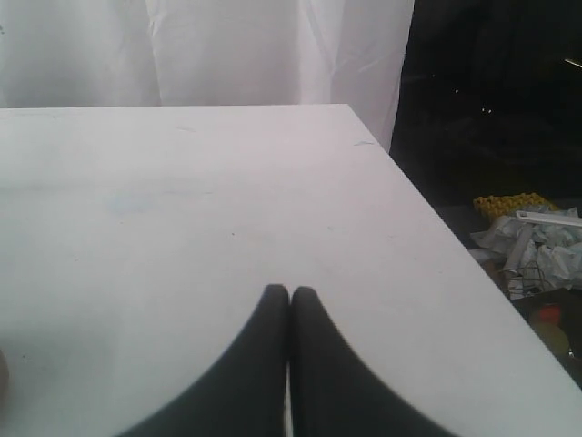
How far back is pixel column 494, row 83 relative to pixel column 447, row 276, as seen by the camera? 6.3 ft
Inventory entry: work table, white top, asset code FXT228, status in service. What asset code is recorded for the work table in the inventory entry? The recorded asset code is FXT228.
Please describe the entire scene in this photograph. A largely bare white tabletop occupies most of the view, with a pale sheet hanging behind it. To the right of the table is a dark area containing a yellow item and some crumpled, translucent material. A dark, pointed shape extends into the view from the bottom edge, and part of a brownish object is visible at the lower left.
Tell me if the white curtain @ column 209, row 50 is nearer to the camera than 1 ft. No
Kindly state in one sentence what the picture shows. The picture shows a mostly empty white table in front of a pale hanging sheet, with a dark, cluttered area to the right.
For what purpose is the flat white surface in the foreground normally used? Supporting objects or work.
